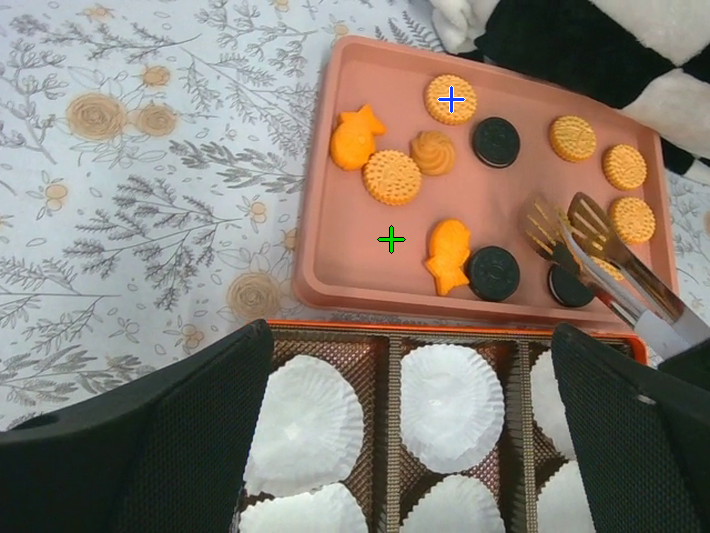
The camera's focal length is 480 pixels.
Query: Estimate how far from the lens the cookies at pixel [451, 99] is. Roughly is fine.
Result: About 43 cm from the camera.
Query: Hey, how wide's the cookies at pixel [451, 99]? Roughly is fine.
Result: Roughly 5 cm.
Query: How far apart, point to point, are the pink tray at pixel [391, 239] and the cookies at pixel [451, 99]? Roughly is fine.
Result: Best guess: 14 cm.
